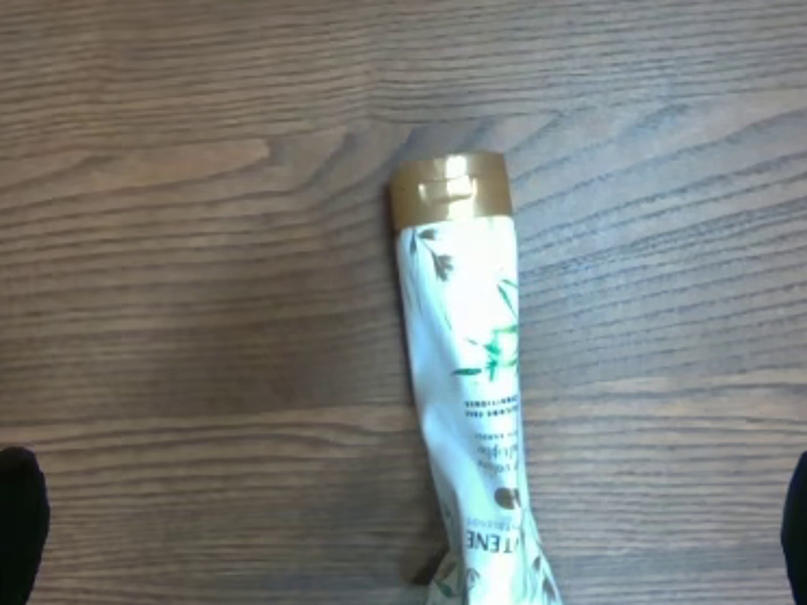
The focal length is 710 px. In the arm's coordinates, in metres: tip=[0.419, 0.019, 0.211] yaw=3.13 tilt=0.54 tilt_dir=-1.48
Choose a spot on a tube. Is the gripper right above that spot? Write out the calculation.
Tube: at (493, 588)
Where the gripper would land: (429, 368)
Gap right in the image ≈ 0.024 m
Gap up in the image ≈ -0.077 m
Image right, in the arm's axes = (cos(yaw), sin(yaw)) = (cos(3.13), sin(3.13)) = (-1.000, 0.012)
Image up, in the arm's axes = (-sin(yaw), cos(yaw)) = (-0.012, -1.000)
Move = gap right × image right + gap up × image up = 0.024 × (-1.000, 0.012) + (-0.077) × (-0.012, -1.000) = (-0.023, 0.077) m
Target = tip + move = (0.419, 0.019) + (-0.023, 0.077) = (0.396, 0.096) m
Distance to move = √((-0.023)² + 0.077²) = 0.080 m
Lined up (within 0.02 m)? 0.080 ≥ 0.02, so no
